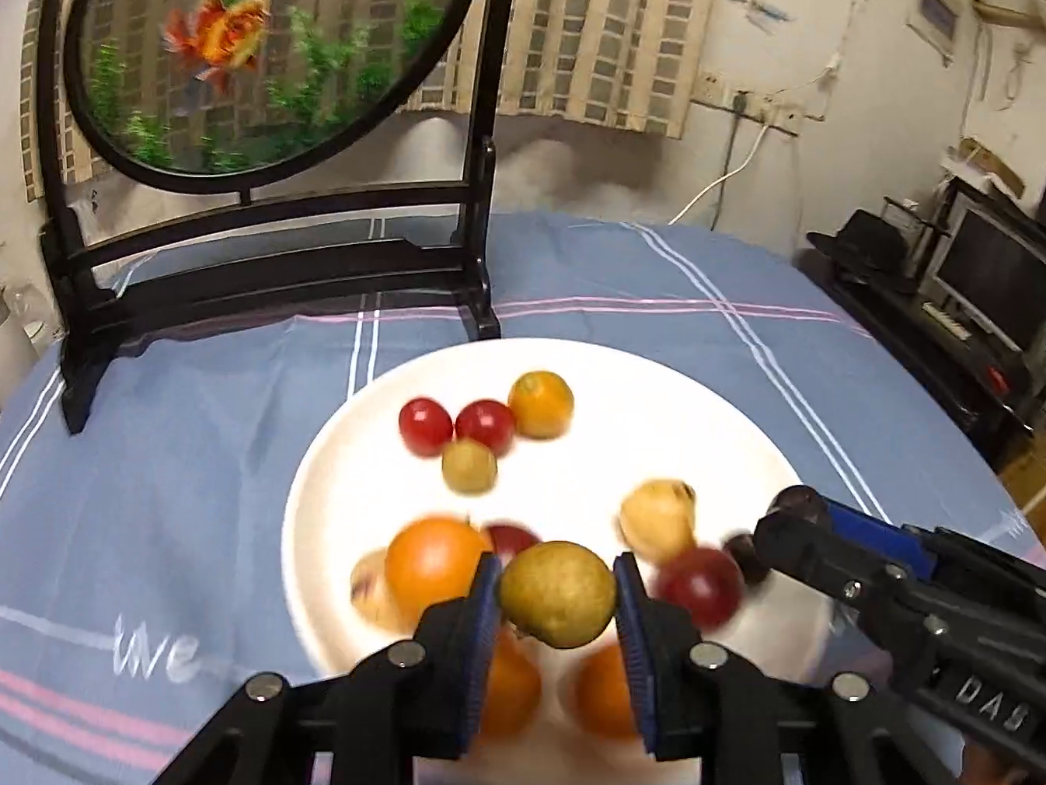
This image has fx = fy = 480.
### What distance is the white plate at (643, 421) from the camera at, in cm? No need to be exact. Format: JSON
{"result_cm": 29}

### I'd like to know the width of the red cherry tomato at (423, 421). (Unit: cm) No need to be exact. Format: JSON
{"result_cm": 3}

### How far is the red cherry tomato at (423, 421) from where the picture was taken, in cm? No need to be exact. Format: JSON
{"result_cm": 24}

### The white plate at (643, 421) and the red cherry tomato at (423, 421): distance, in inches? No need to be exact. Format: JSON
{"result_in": 5}

